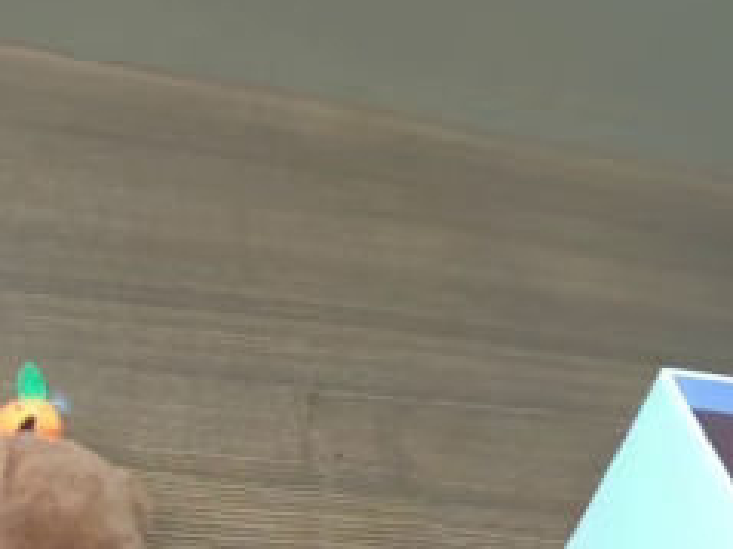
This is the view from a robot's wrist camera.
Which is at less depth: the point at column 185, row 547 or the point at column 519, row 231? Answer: point at column 185, row 547
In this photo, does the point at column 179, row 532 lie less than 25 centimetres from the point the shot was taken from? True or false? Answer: False
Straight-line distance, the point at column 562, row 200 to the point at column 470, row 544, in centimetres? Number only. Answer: 29.4
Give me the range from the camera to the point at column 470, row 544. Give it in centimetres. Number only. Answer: 34.4
